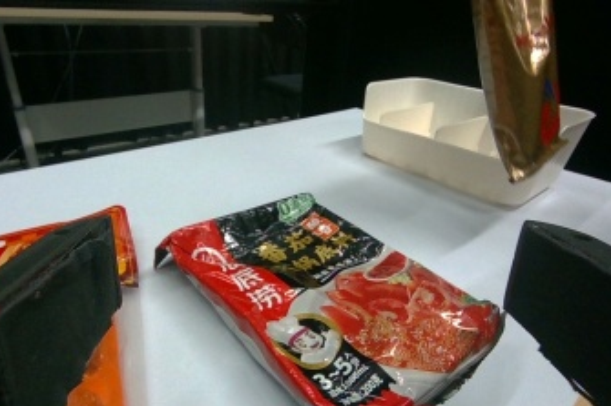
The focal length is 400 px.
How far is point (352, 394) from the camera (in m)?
0.18
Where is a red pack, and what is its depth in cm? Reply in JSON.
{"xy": [371, 334], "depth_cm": 21.0}
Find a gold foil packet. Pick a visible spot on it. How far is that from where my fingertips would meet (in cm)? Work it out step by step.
Where the fingertips would meet: pixel (309, 245), depth ≈ 11.4 cm
Gold foil packet: pixel (513, 22), depth ≈ 28.9 cm
Ahead = object depth - fingertip depth = 28.9 - 11.4 = 17.5 cm
Right of the fingertips ≈ 16.5 cm
Down from the fingertips ≈ -15.2 cm
Total distance = sqrt(ahead^2 + right^2 + down^2) = sqrt(17.5^2 + 16.5^2 + (-15.2)^2) = 28.5 cm
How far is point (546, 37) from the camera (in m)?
0.29
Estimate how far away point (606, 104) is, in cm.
65.8
